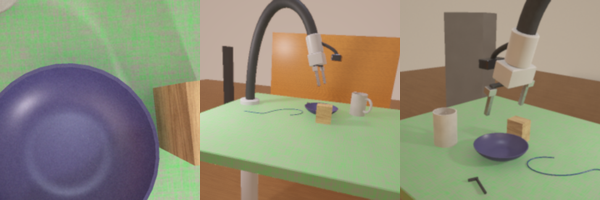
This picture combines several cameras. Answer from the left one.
Along the camera's viewing axis, the bowl at (67, 153) is 8.6 in out.
Looking through the camera, pixel (69, 137) is about 8.6 in away.
The direct distance between pixel (130, 155) and the bowl at (67, 153) works out to 2.2 in.
